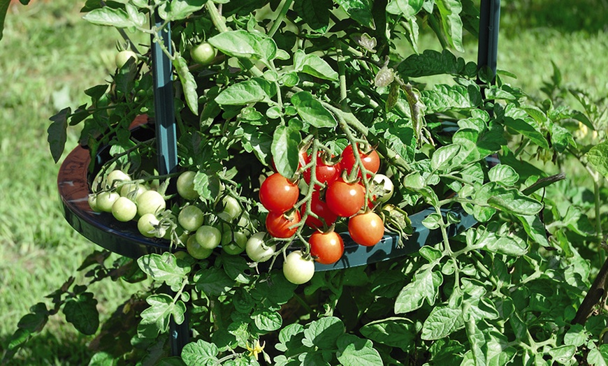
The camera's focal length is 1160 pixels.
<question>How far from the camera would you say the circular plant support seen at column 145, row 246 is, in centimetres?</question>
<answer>Approximately 101.7 centimetres.</answer>
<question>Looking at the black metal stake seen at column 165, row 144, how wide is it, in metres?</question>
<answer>Approximately 0.015 metres.</answer>
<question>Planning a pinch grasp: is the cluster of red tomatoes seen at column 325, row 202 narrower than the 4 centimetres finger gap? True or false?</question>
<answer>False.</answer>
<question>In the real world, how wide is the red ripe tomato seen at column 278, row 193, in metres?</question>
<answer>Approximately 0.032 metres.</answer>
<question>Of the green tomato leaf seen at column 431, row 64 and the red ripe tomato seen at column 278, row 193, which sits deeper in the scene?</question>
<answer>The green tomato leaf.</answer>
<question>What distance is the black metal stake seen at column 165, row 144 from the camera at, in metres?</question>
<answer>Approximately 1.013 metres.</answer>
